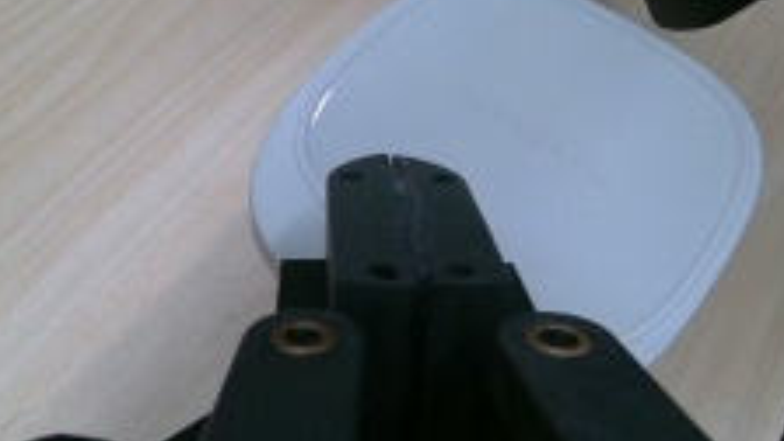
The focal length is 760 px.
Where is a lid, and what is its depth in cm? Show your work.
Position in the image: (495, 78)
Edge pixels: (297, 90), (746, 213)
Size in the image = √((746 - 297)² + (213 - 90)²) = 466 px
Real size ≈ 7.5 cm
Distance from the camera = focal length · real size / size in the image = 760 · 7.5 / 466 = 12.2 cm
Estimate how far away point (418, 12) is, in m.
0.138
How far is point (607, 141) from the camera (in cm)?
12.0
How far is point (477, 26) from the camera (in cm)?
13.6
